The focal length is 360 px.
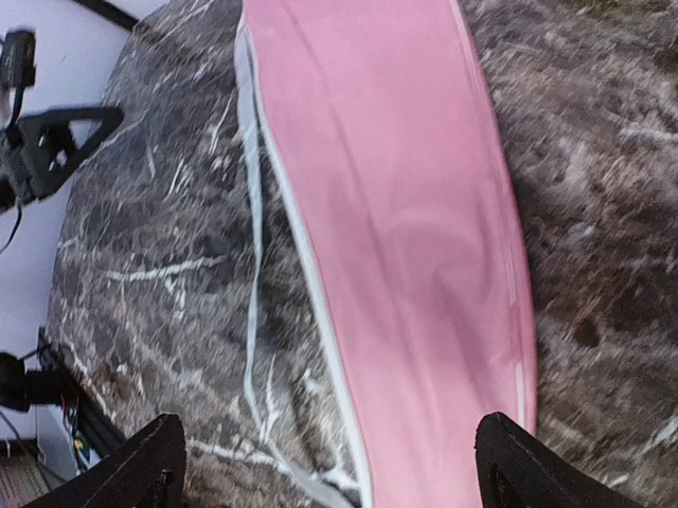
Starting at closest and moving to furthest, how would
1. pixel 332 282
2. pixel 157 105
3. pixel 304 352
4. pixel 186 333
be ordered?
pixel 332 282
pixel 304 352
pixel 186 333
pixel 157 105

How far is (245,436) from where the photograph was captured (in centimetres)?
25.9

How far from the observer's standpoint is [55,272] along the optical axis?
0.572m

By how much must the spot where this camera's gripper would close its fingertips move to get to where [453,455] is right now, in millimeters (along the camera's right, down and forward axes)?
(69, 59, 78)

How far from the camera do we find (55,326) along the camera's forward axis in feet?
1.754

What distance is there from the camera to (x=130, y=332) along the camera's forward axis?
371 mm

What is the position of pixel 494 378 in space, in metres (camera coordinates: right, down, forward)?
(0.086, 0.064, 0.168)

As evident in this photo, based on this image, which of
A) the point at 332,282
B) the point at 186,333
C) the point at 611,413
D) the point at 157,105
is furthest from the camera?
the point at 157,105

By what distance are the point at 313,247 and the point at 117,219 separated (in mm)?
347

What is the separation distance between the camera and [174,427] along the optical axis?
0.293ft

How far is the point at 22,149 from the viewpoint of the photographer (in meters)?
0.186

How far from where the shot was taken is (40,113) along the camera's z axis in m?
0.185

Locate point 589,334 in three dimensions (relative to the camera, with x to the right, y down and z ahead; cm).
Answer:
(13.7, 4.2, 15.5)

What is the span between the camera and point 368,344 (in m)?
0.204

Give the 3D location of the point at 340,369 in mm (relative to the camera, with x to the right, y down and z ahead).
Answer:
(7, 72, 219)

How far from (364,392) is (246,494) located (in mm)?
154

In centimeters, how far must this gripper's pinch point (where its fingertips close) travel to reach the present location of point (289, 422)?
16.5

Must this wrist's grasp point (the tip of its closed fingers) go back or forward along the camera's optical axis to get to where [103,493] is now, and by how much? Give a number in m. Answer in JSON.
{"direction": "back", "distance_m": 0.040}

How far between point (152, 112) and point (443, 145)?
42.3cm

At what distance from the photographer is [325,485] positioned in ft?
0.708

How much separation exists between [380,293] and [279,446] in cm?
14.2

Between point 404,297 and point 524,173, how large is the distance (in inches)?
4.03

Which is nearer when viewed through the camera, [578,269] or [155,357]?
[578,269]

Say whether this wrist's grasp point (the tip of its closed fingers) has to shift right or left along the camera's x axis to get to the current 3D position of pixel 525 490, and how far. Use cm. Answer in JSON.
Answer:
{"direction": "right", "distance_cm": 4.6}

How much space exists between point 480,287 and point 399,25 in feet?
0.626

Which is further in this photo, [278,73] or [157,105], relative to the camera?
[157,105]

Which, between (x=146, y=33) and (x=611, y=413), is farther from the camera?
(x=146, y=33)
